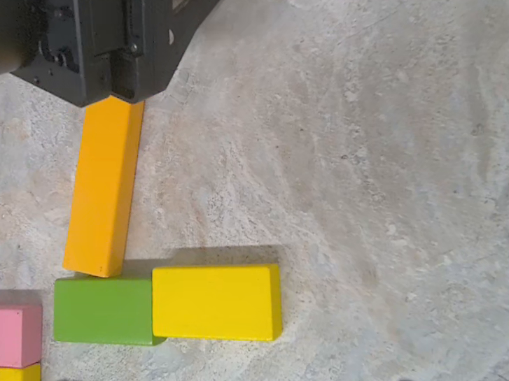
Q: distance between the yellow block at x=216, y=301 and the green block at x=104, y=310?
2.4 in

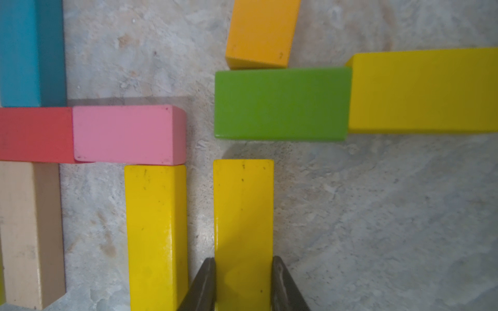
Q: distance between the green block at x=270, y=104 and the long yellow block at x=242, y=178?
1.4 in

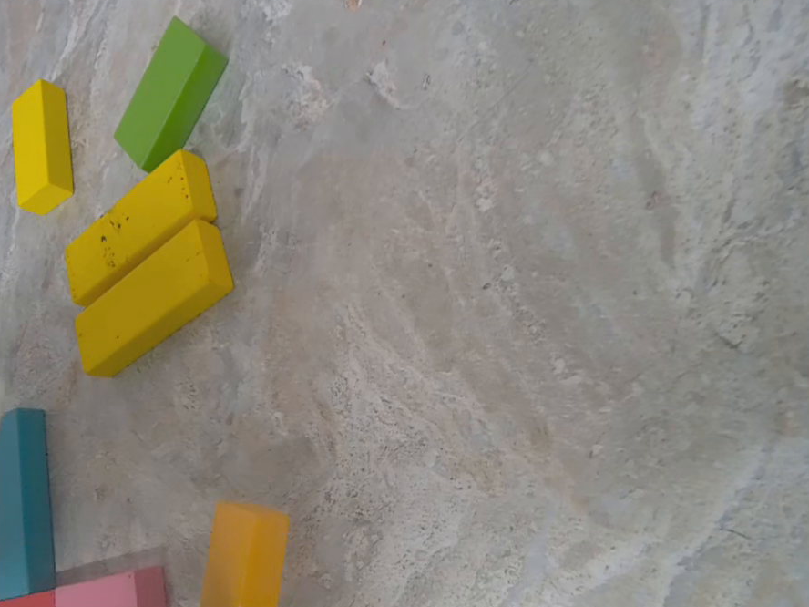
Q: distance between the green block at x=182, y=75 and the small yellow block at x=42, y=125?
4.4 in

